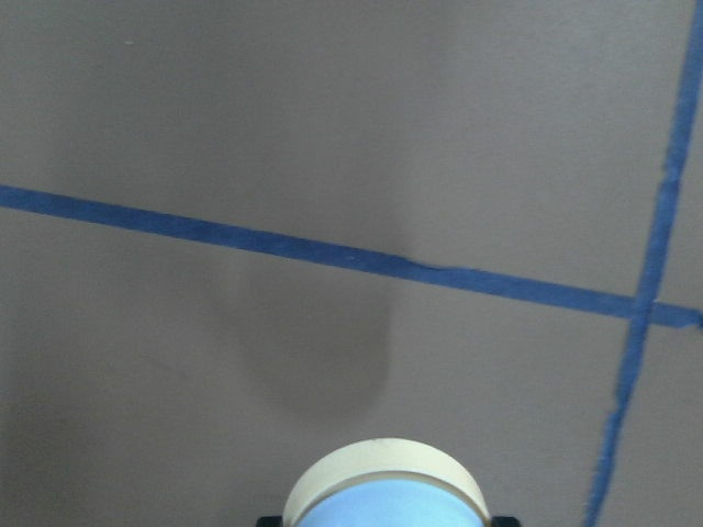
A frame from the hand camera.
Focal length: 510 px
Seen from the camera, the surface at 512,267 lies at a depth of 23.1cm.
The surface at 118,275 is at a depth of 23.3cm.
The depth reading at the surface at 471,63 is 22.9cm.
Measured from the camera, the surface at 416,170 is 23.1cm away.
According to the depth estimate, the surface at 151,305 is 23.3cm from the camera.
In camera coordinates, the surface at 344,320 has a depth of 23.3cm.
